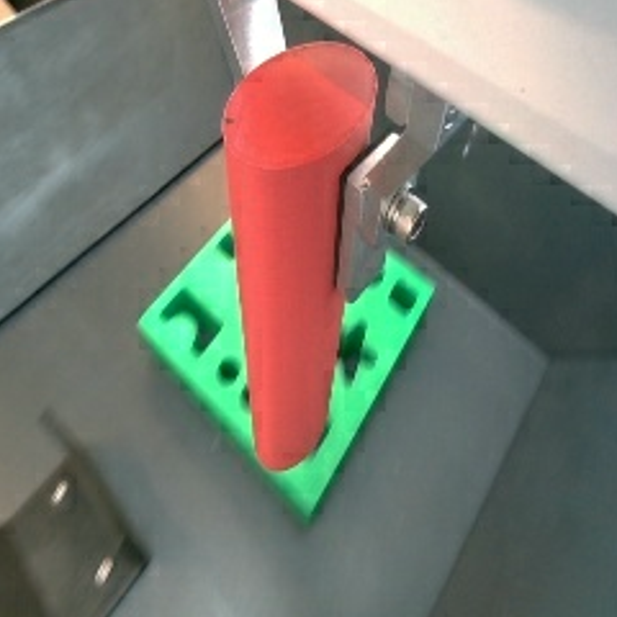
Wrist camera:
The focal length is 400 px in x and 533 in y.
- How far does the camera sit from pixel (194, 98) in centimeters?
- About 58.1 cm from the camera.
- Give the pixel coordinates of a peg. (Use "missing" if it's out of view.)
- (296, 263)
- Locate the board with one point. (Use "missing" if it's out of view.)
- (219, 340)
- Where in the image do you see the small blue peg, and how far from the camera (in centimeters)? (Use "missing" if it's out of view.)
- missing
